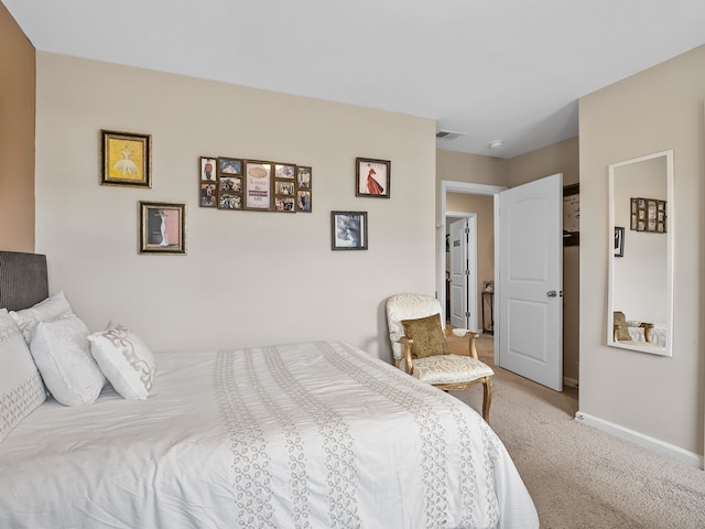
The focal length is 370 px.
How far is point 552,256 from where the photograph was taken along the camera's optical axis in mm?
3738

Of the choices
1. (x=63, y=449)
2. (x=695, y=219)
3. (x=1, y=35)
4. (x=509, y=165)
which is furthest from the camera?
(x=509, y=165)

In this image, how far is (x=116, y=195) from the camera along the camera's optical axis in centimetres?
254

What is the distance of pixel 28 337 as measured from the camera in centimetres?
160

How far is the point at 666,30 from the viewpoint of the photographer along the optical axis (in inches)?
85.0

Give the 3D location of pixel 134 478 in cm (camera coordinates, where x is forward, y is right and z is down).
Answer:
(114, -67, 66)

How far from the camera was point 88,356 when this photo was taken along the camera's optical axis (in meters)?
1.68

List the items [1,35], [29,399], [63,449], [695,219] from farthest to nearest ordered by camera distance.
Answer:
[695,219]
[1,35]
[29,399]
[63,449]

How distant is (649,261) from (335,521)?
2.66 metres

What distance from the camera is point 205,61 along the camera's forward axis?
8.23ft

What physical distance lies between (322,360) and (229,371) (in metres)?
0.57

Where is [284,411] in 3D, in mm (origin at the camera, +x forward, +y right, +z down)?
(1504, -278, 603)

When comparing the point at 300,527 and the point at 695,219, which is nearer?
the point at 300,527

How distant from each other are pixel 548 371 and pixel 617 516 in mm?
2067

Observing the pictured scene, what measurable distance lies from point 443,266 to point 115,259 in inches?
127

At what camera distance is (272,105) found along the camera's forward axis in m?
2.96

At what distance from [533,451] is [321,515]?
1877mm

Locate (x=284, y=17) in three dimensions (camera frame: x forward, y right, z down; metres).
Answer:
(2.06, -0.38, -1.39)

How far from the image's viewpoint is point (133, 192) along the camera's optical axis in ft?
8.45

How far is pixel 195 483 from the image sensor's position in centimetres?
117

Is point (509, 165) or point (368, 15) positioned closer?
point (368, 15)

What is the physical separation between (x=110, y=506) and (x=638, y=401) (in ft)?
10.4
